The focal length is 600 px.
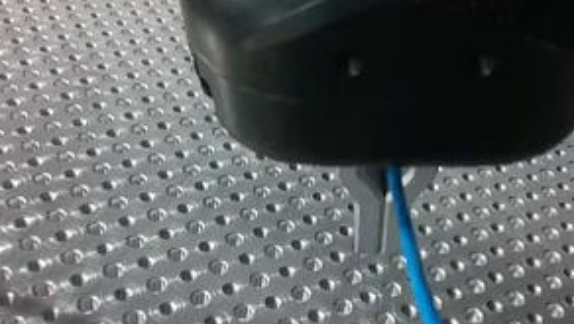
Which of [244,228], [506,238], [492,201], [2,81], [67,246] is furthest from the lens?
[2,81]

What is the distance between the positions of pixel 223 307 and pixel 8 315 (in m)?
0.08

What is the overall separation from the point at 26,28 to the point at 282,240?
248 mm

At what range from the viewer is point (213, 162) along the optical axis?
1.094 ft

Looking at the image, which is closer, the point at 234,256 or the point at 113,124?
the point at 234,256

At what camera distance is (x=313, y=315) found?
0.26 m

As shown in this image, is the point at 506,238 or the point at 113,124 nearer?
the point at 506,238

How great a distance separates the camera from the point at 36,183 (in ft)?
0.99

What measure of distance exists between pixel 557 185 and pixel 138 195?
24.9cm

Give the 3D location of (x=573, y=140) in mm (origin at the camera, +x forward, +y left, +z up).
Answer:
(408, -200, 15)

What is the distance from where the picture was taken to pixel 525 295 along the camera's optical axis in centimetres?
28.3

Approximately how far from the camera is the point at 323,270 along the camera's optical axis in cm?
27.9

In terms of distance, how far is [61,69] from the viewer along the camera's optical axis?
1.266 ft

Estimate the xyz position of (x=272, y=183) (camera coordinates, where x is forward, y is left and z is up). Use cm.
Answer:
(32.5, 0.8, -1.2)

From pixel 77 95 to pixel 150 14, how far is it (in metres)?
0.12

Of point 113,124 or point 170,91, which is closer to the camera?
point 113,124

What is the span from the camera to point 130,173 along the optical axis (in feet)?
1.04

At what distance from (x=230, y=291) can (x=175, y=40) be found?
9.15 inches

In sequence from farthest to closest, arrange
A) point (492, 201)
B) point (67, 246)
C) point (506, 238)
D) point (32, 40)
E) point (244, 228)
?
1. point (32, 40)
2. point (492, 201)
3. point (506, 238)
4. point (244, 228)
5. point (67, 246)

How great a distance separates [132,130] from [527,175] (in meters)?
0.24

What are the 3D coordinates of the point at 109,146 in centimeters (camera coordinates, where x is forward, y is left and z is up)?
(33.1, 9.5, 0.8)

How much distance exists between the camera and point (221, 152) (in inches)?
13.41

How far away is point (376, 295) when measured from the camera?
0.890ft
